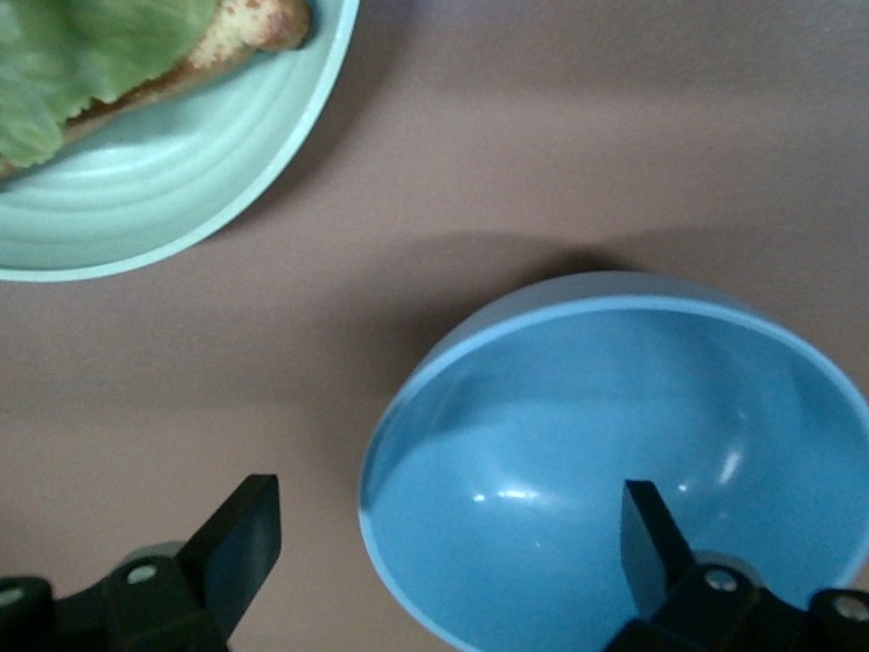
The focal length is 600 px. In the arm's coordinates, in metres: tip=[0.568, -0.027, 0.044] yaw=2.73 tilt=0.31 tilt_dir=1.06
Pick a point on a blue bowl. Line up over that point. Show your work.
Blue bowl: pixel (593, 381)
Spot straight below the gripper: (460, 433)
Error right in the picture ≈ 0.044 m
Error up in the picture ≈ 0.014 m
Picture right, in the arm's axes = (cos(yaw), sin(yaw)) = (cos(2.73), sin(2.73)) = (-0.916, 0.400)
Picture up, in the arm's axes = (-sin(yaw), cos(yaw)) = (-0.400, -0.916)
Move = error right · picture right + error up · picture up = 0.044 · (-0.916, 0.400) + 0.014 · (-0.400, -0.916) = (-0.046, 0.005) m
Goal = tip + move = (0.568, -0.027) + (-0.046, 0.005) = (0.522, -0.022) m
Length of the move = √((-0.046)² + 0.005²) = 0.046 m
Lined up before the move (within 0.02 m)? 0.046 ≥ 0.02, so no
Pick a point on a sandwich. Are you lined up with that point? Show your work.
Sandwich: pixel (123, 6)
Spot straight below the gripper: (460, 433)
Error right in the picture ≈ -0.066 m
Error up in the picture ≈ 0.128 m
Picture right, in the arm's axes = (cos(yaw), sin(yaw)) = (cos(2.73), sin(2.73)) = (-0.916, 0.400)
Picture up, in the arm's axes = (-sin(yaw), cos(yaw)) = (-0.400, -0.916)
Move = error right · picture right + error up · picture up = -0.066 · (-0.916, 0.400) + 0.128 · (-0.400, -0.916) = (0.009, -0.144) m
Goal = tip + move = (0.568, -0.027) + (0.009, -0.144) = (0.577, -0.171) m
Length of the move = √(0.009² + (-0.144)²) = 0.144 m
Lined up (within 0.02 m)? 0.144 ≥ 0.02, so no
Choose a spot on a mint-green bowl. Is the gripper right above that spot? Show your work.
Mint-green bowl: pixel (148, 187)
Spot straight below the gripper: (460, 433)
Error right in the picture ≈ -0.086 m
Error up in the picture ≈ 0.082 m
Picture right, in the arm's axes = (cos(yaw), sin(yaw)) = (cos(2.73), sin(2.73)) = (-0.916, 0.400)
Picture up, in the arm's axes = (-sin(yaw), cos(yaw)) = (-0.400, -0.916)
Move = error right · picture right + error up · picture up = -0.086 · (-0.916, 0.400) + 0.082 · (-0.400, -0.916) = (0.046, -0.110) m
Goal = tip + move = (0.568, -0.027) + (0.046, -0.110) = (0.614, -0.137) m
Length of the move = √(0.046² + (-0.110)²) = 0.119 m
Lined up (within 0.02 m)? 0.119 ≥ 0.02, so no
